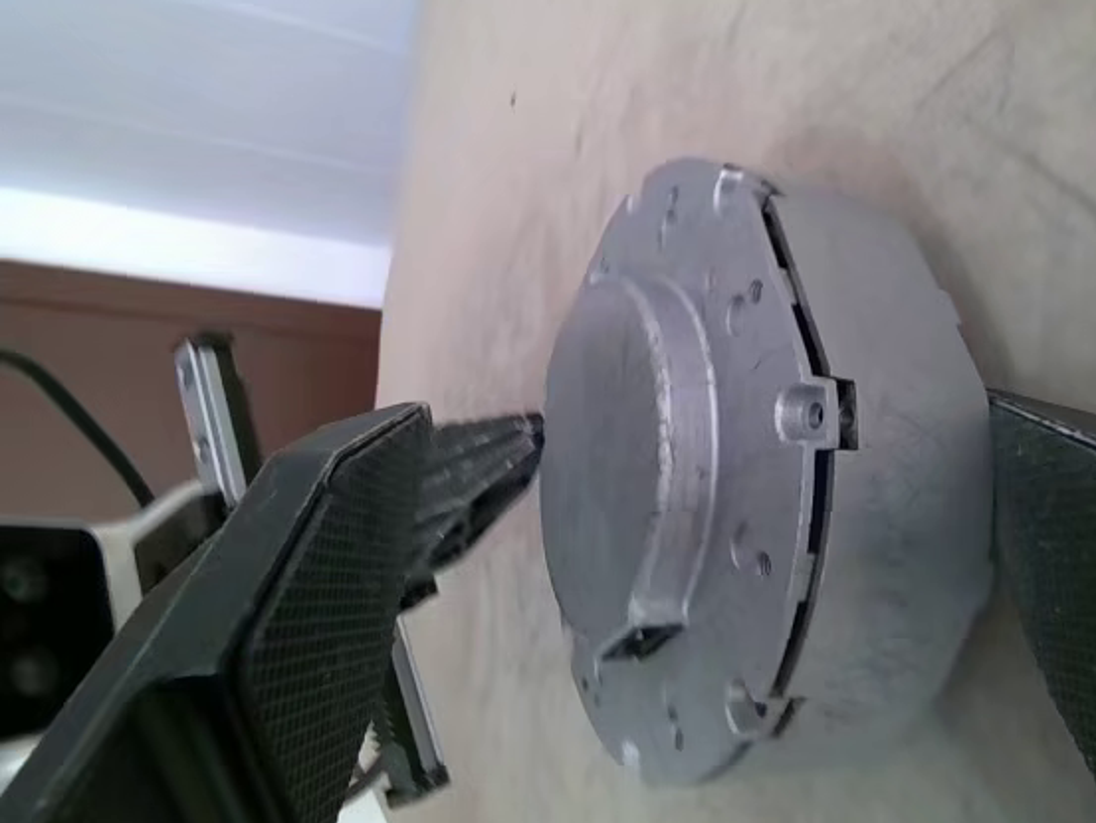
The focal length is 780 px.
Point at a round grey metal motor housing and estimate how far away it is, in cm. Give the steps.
Location: (767, 457)
Endpoints: (766, 181), (766, 760)
Size in the image = 760 - 181 = 579 px
Actual size ≈ 7.1 cm
Distance from the camera = focal length * actual size / size in the image = 780 * 7.1 / 579 = 9.6 cm
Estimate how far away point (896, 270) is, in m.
0.096
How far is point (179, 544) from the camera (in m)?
0.178
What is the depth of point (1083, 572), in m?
0.074
